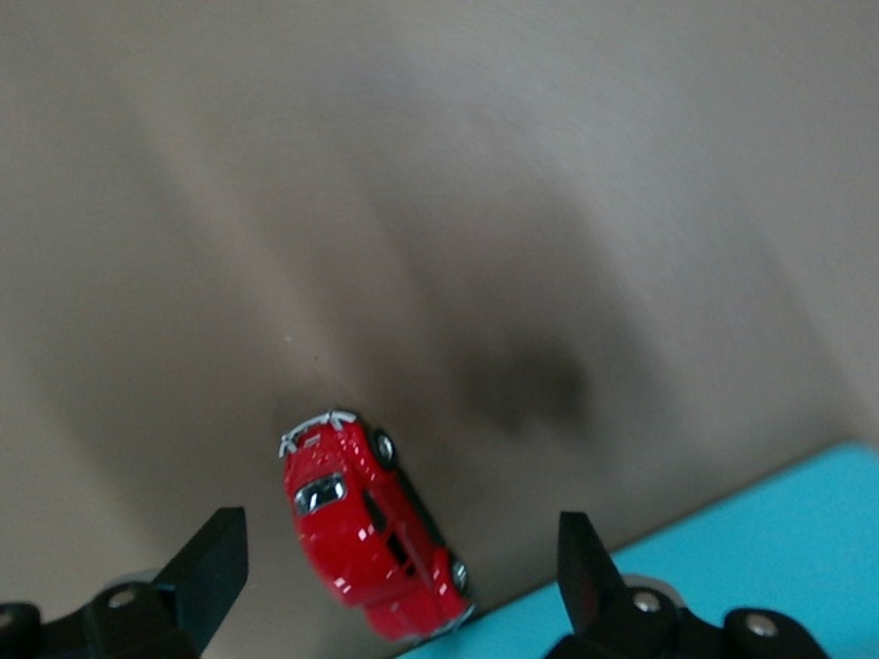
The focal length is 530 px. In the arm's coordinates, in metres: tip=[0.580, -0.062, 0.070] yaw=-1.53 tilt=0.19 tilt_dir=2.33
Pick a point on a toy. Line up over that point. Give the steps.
Toy: at (371, 538)
Where the gripper would land: (439, 431)
Error right in the image ~ -0.021 m
Error up in the image ~ -0.028 m
Image right, in the arm's axes = (cos(yaw), sin(yaw)) = (cos(-1.53), sin(-1.53)) = (0.041, -0.999)
Image up, in the arm's axes = (-sin(yaw), cos(yaw)) = (0.999, 0.041)
Move = error right * image right + error up * image up = -0.021 * (0.041, -0.999) + (-0.028) * (0.999, 0.041) = (-0.029, 0.020) m
New position = tip + move = (0.580, -0.062) + (-0.029, 0.020) = (0.551, -0.042) m
Length of the move = sqrt((-0.029)**2 + 0.020**2) = 0.035 m
Lined up already (within 0.02 m)? 0.035 >= 0.02, so no
